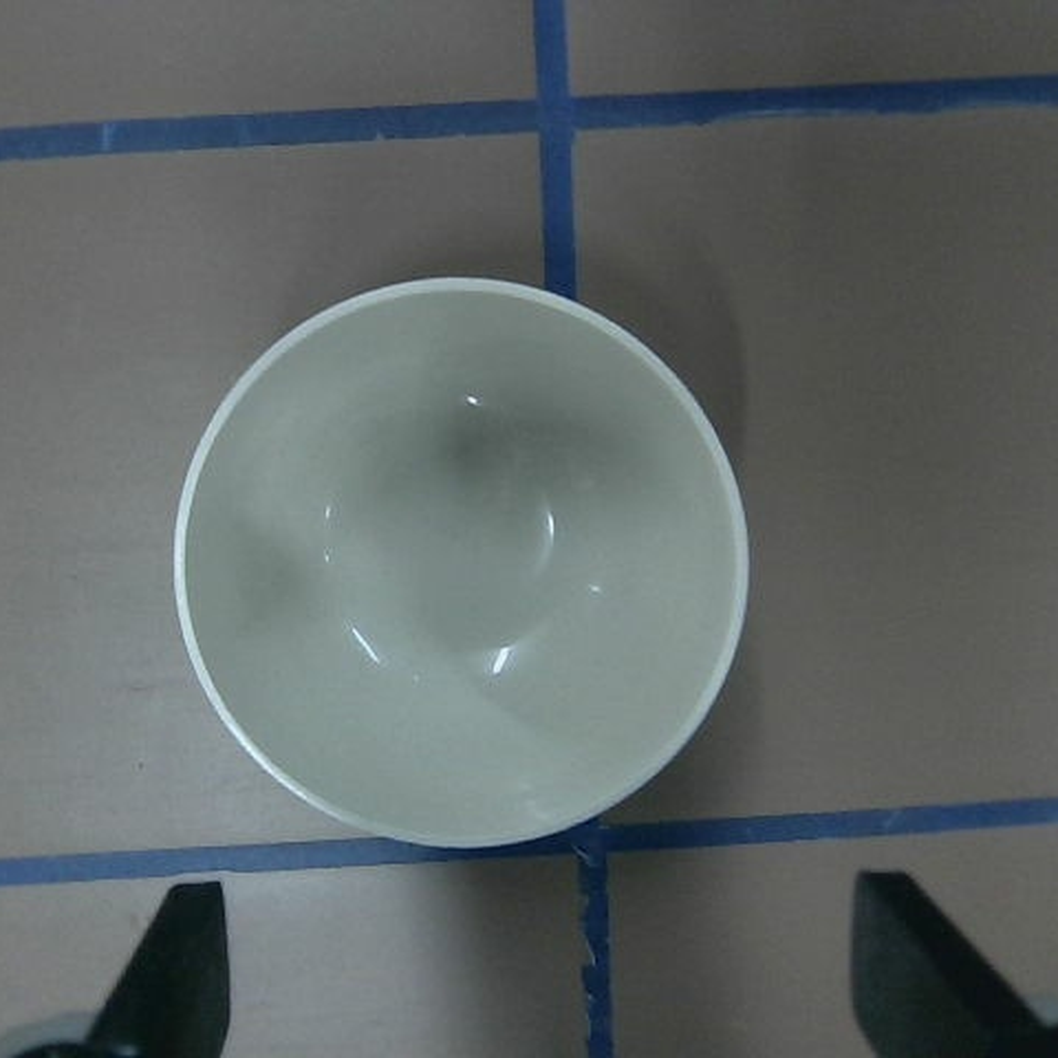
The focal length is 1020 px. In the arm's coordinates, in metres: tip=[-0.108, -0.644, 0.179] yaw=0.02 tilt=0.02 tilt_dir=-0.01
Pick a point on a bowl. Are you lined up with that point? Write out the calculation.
Bowl: pixel (461, 563)
Spot straight below the gripper: (485, 642)
Gap right in the picture ≈ -0.007 m
Gap up in the picture ≈ 0.027 m
Picture right, in the arm's axes = (cos(yaw), sin(yaw)) = (cos(0.02), sin(0.02)) = (1.000, 0.020)
Picture up, in the arm's axes = (-sin(yaw), cos(yaw)) = (-0.020, 1.000)
Move = gap right · picture right + gap up · picture up = -0.007 · (1.000, 0.020) + 0.027 · (-0.020, 1.000) = (-0.008, 0.027) m
Goal = tip + move = (-0.108, -0.644) + (-0.008, 0.027) = (-0.116, -0.617) m
Length of the move = √((-0.008)² + 0.027²) = 0.028 m
Lined up (within 0.02 m)? 0.028 ≥ 0.02, so no
